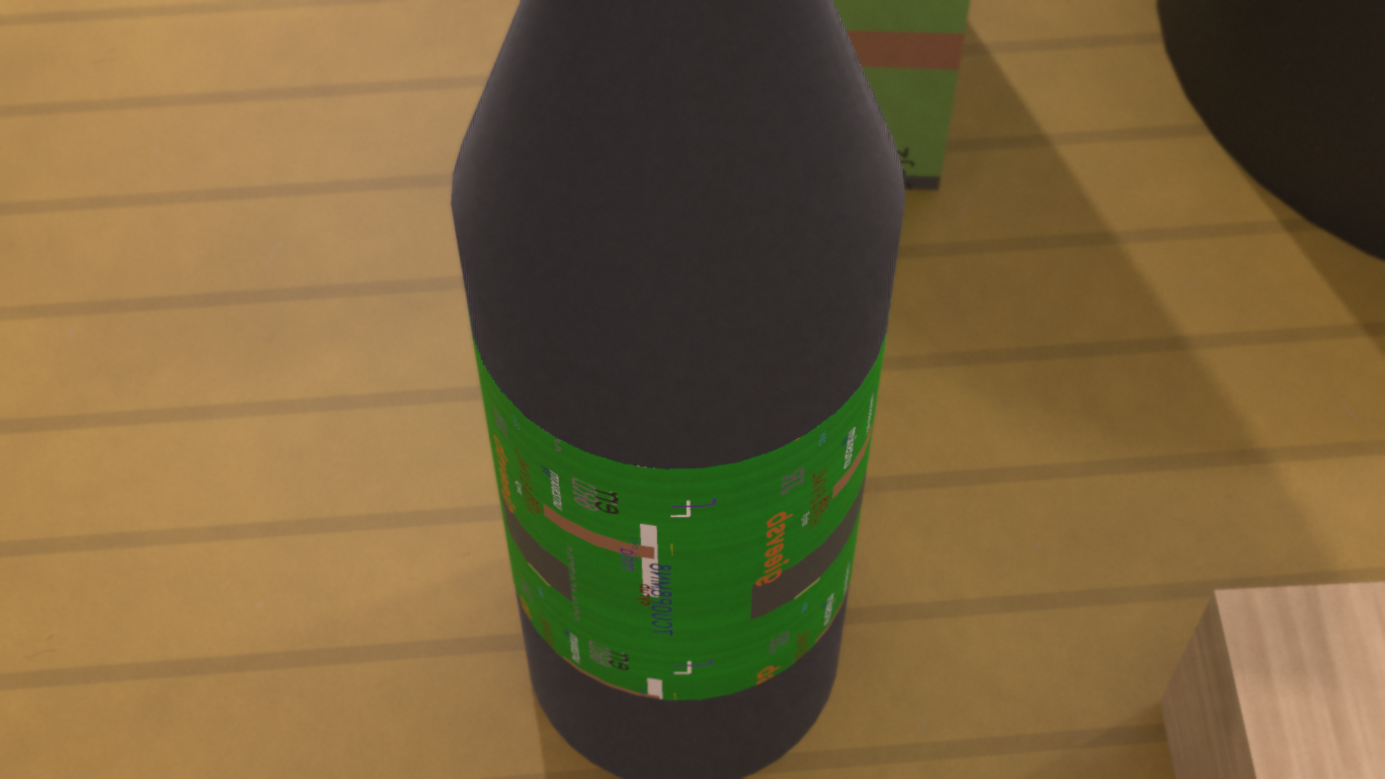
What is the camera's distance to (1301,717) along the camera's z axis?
315mm

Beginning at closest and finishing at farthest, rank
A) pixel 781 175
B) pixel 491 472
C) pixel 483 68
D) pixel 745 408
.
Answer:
pixel 781 175, pixel 745 408, pixel 491 472, pixel 483 68

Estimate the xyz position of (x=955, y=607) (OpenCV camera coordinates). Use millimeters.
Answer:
(51, 42, 376)

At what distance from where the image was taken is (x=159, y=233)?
426 millimetres

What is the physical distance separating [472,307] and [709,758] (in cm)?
11.9

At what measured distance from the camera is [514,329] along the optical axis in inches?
9.72

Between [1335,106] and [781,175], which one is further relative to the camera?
[1335,106]

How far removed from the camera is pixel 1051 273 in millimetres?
420

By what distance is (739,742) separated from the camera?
343 millimetres

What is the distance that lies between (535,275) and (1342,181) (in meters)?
0.236

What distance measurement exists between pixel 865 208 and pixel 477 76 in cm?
22.7

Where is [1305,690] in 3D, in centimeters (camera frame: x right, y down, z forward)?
(10.0, 4.9, 31.7)

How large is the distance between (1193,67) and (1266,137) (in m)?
0.027

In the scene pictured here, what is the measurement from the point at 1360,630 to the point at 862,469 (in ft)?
0.309

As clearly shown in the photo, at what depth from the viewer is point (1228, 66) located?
424 mm

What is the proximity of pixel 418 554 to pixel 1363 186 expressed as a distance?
0.211 m

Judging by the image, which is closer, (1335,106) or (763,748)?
(763,748)

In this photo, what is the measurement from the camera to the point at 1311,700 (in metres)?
0.317

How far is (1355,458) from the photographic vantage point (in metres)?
0.395

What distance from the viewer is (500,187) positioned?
0.238m

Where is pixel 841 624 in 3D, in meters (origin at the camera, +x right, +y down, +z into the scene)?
(0.026, 0.042, 0.345)

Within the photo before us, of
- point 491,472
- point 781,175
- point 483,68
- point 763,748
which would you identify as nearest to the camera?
point 781,175

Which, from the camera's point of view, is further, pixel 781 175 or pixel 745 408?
pixel 745 408
